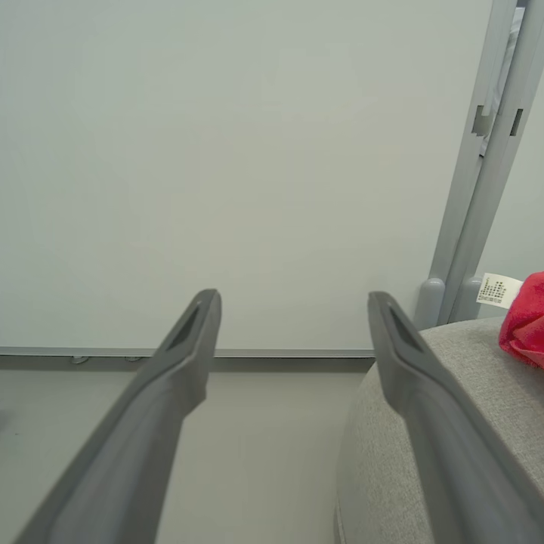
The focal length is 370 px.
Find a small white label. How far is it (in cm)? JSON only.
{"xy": [499, 289], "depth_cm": 29.1}
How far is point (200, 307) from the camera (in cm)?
10.1
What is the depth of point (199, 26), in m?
0.43
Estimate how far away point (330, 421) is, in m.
0.65
